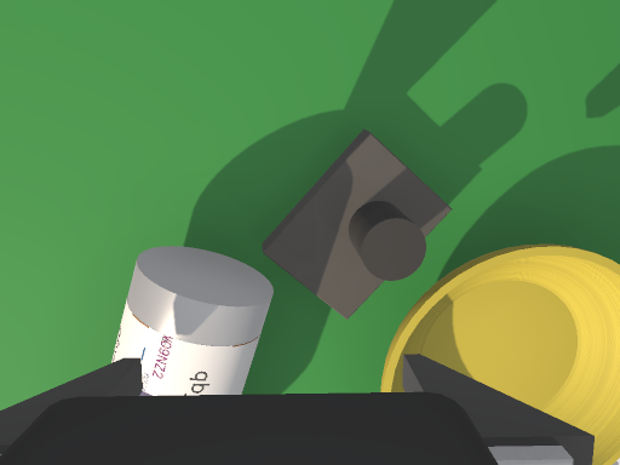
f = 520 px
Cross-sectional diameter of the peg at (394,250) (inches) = 0.9 in
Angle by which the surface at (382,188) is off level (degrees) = 0°
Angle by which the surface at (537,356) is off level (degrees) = 0°
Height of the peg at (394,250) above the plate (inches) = 1.0 in
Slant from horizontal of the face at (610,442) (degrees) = 78°
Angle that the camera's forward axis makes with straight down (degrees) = 17°
